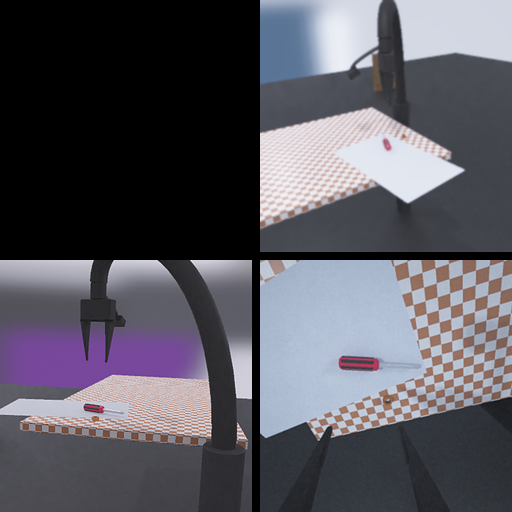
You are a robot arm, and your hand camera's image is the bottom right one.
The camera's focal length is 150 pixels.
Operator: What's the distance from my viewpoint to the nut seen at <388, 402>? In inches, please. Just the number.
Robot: 13.4
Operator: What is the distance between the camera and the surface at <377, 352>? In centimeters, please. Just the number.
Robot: 29.0
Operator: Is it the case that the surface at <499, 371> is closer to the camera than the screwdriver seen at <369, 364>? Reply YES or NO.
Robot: NO.
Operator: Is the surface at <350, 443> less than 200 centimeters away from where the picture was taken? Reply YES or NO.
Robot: YES.
